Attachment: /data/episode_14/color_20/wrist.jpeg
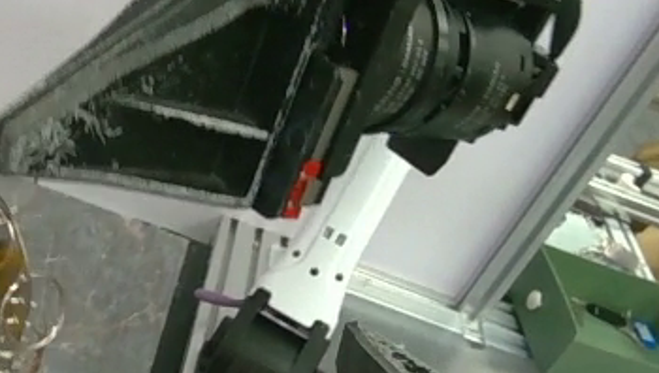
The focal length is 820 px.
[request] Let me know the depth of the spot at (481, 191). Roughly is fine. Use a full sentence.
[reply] The camera is separated from the spot at (481, 191) by 89 centimeters.
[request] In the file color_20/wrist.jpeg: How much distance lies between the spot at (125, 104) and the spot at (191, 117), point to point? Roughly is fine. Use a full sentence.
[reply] The actual distance between the spot at (125, 104) and the spot at (191, 117) is close to 2 centimeters.
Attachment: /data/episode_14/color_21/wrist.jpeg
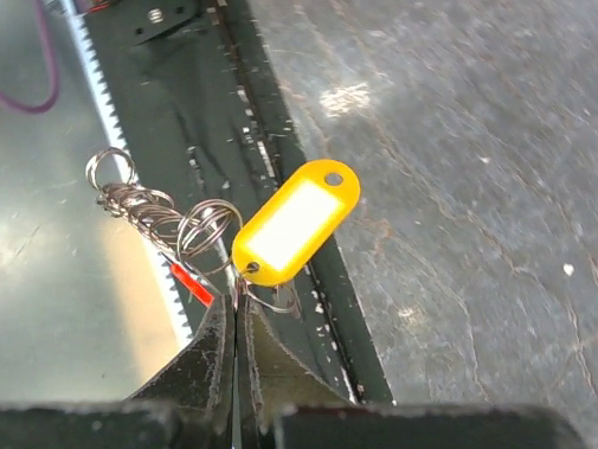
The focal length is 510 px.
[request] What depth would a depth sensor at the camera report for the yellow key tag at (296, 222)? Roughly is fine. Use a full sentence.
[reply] Looking through the camera, the yellow key tag at (296, 222) is about 15 centimeters away.
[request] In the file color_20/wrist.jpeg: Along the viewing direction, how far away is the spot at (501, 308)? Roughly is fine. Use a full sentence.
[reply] The spot at (501, 308) has a depth from the camera of 100 centimeters.
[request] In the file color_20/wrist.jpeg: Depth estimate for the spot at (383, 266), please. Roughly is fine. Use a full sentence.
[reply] The photo places the spot at (383, 266) at a depth of 94 centimeters.
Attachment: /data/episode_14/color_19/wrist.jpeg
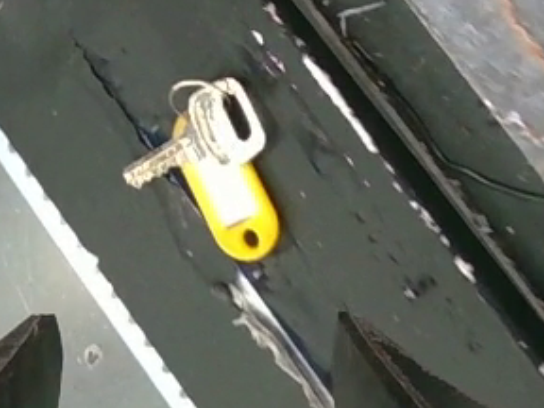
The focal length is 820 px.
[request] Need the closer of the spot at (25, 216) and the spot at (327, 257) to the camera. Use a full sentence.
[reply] Of the spot at (25, 216) and the spot at (327, 257), the shallower in depth is the spot at (327, 257).
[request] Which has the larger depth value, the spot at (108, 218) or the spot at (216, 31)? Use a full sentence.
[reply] As for the spot at (108, 218) and the spot at (216, 31), the farther away is the spot at (108, 218).
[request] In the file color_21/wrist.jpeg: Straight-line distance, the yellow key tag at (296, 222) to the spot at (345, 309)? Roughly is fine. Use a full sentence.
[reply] The vector from the yellow key tag at (296, 222) to the spot at (345, 309) has a length of 28 centimeters.
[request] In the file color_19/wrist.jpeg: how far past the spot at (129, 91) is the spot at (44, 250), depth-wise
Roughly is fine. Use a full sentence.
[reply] Subtracting the depth of the spot at (129, 91) from that of the spot at (44, 250) gives 5 centimeters.
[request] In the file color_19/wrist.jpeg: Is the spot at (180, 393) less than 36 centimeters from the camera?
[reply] Yes
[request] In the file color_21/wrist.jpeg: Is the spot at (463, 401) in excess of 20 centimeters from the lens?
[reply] Yes
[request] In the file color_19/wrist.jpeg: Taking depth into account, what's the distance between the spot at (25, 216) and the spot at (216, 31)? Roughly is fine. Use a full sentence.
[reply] The distance from the spot at (25, 216) to the spot at (216, 31) is 12 centimeters.
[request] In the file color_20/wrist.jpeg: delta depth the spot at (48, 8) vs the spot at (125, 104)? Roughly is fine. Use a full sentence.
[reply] The front-to-back separation from the spot at (125, 104) back to the spot at (48, 8) is 57 centimeters.
